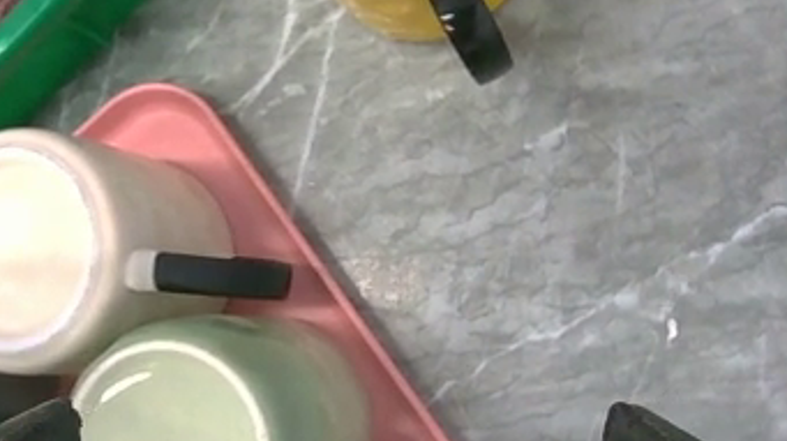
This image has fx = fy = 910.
To reach the green mug from the image centre, should the gripper move away from or towards the image's right edge?
=> away from
If this photo were cropped to just its right half, would most of the green mug survive the crop?
=> no
